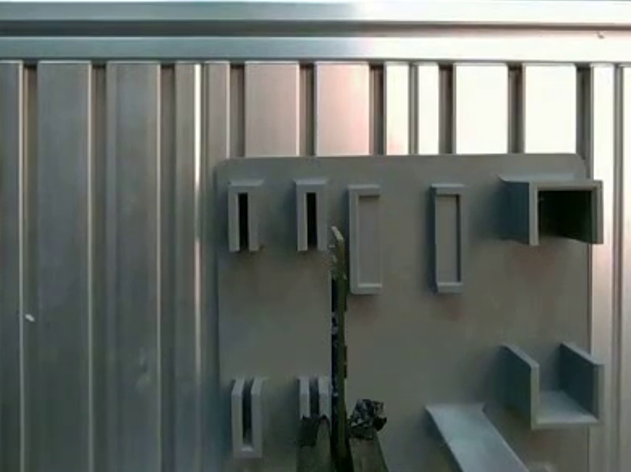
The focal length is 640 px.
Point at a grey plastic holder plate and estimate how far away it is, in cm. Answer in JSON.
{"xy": [445, 283], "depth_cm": 34.9}
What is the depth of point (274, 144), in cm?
36.2
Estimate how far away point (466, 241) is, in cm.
34.9
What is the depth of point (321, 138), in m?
0.362
